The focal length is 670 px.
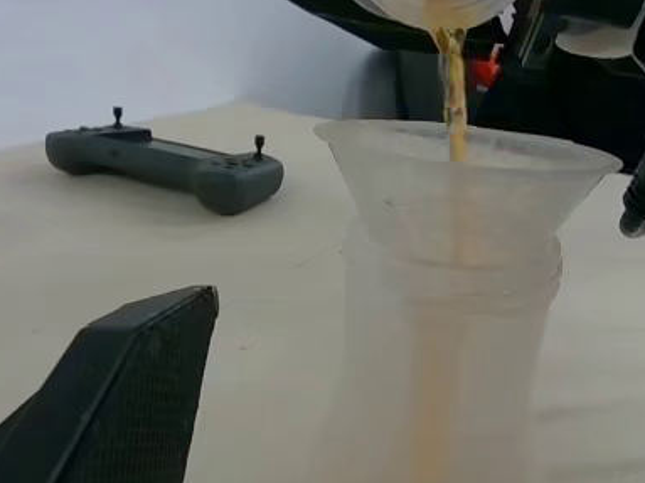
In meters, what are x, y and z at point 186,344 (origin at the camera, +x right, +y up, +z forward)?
(-0.018, -0.014, 0.089)

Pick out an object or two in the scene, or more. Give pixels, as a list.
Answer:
- small transparent plastic funnel (467, 194)
- small clear conical bottle (437, 419)

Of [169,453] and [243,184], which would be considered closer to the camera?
[169,453]

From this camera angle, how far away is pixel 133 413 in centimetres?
7.2

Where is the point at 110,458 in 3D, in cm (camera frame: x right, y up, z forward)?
(-2.1, -2.1, 6.6)

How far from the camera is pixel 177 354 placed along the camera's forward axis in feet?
0.280

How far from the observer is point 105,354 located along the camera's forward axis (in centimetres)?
7.2

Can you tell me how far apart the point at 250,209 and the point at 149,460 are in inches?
19.06

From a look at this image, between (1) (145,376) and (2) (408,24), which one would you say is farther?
(2) (408,24)

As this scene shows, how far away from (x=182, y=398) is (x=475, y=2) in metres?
0.117

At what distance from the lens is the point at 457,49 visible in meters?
0.165

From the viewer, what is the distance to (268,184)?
0.563 meters

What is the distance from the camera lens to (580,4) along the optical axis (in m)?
0.163

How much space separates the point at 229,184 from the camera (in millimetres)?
524

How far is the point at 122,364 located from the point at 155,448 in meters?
0.012

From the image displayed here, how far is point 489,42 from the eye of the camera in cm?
19.0

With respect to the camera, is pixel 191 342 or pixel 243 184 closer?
pixel 191 342
